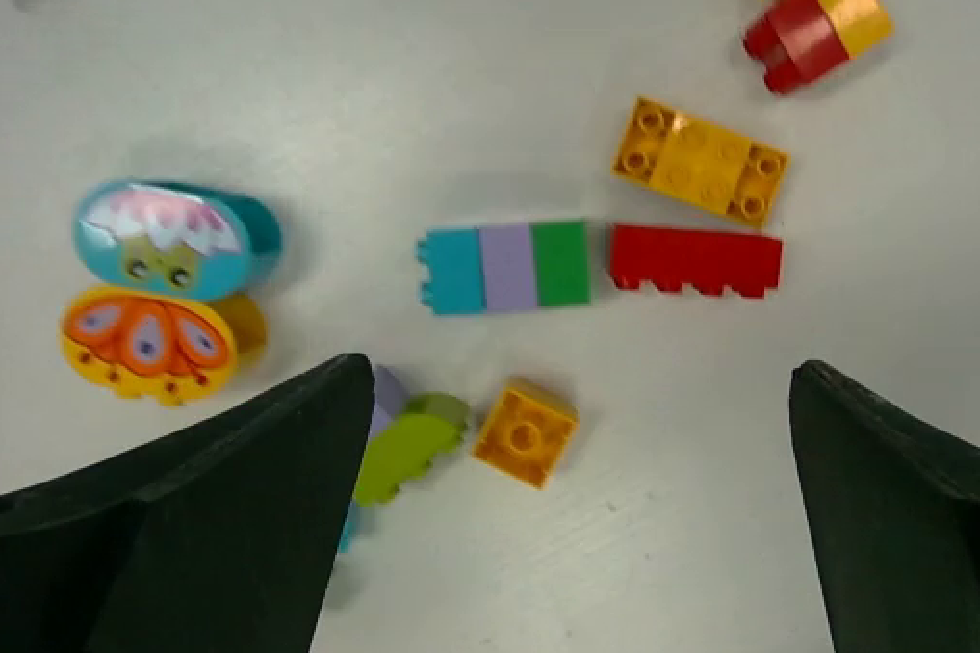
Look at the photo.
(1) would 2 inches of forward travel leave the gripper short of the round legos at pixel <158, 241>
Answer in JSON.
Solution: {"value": true}
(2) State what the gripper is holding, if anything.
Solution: The gripper is open and isn't holding anything between its fingers.
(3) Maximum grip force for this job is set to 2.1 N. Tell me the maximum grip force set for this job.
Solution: The maximum grip force is set to 2.1 N.
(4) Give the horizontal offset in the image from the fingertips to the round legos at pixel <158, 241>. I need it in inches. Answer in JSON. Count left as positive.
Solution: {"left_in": 6.0}
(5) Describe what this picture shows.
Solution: Colourful toy building bricks, some stacked and two with printed designs, are scattered on a pale surface between two dark gripper fingers.
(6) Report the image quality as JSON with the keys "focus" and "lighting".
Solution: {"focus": "slightly soft", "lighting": "adequate, with some glare on the surface and shiny objects"}
